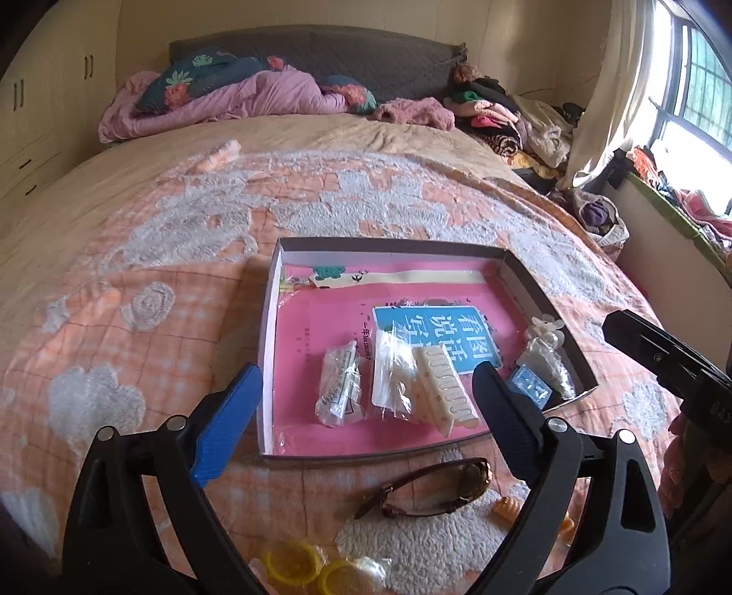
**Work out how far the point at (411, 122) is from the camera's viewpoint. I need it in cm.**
Roughly 120 cm.

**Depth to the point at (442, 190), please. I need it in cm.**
Roughly 57 cm.

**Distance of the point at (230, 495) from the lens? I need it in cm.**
Roughly 14 cm.

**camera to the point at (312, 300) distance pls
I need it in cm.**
Roughly 28 cm.

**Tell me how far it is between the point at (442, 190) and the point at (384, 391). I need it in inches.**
Roughly 20 in.

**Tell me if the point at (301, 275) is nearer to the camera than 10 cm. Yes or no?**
No.

